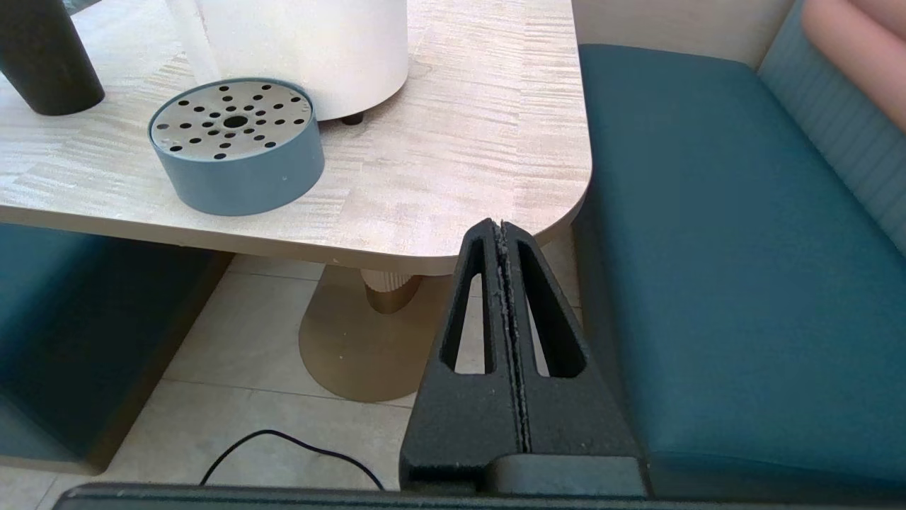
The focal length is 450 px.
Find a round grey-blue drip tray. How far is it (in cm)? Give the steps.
Pixel: (234, 137)
Edges: (161, 162), (318, 131)
Apparent size = sqrt((318 - 161)^2 + (162 - 131)^2) = 160 px
True size ≈ 11.0 cm
Depth = focal length * true size / apparent size = 450 * 11.0 / 160 = 30.9 cm
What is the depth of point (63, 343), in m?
0.698
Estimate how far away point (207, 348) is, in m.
1.015
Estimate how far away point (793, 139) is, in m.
0.907
